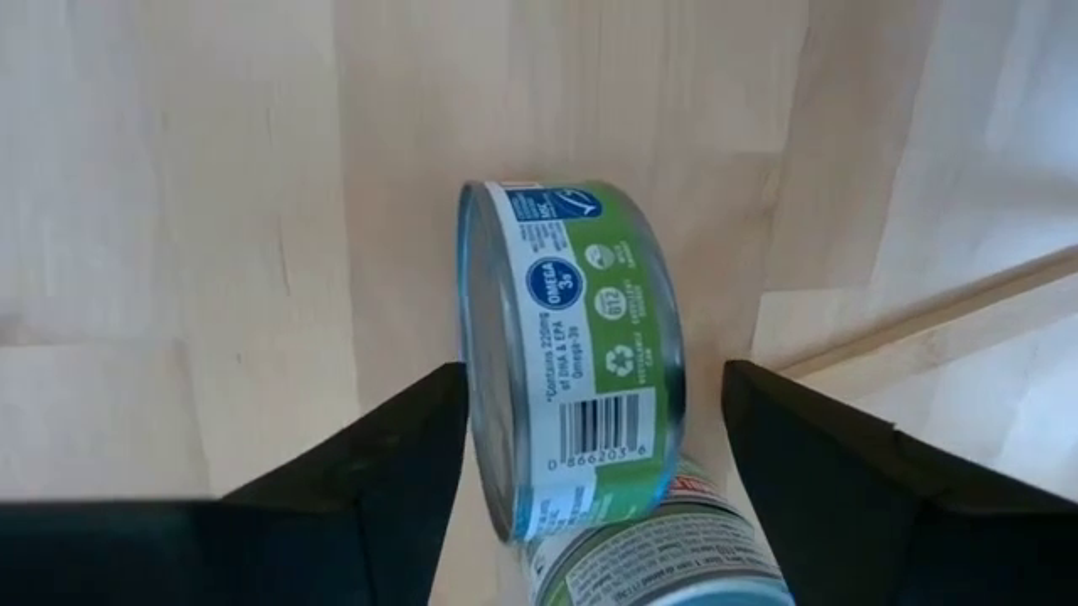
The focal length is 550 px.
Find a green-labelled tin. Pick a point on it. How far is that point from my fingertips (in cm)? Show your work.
Where the fingertips would meet: at (590, 396), depth: about 10.9 cm
Green-labelled tin: at (570, 330), depth: about 9.2 cm
Forward = object depth - fingertip depth = 9.2 - 10.9 = -1.7 cm
Right of the fingertips: about -0.5 cm
Down from the fingertips: about -1.4 cm
Straight-line distance = sqrt(forward^2 + right^2 + down^2) = sqrt((-1.7)^2 + (-0.5)^2 + (-1.4)^2) = 2.3 cm
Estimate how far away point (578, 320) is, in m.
0.092
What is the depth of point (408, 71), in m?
0.143
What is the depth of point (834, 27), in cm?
16.3
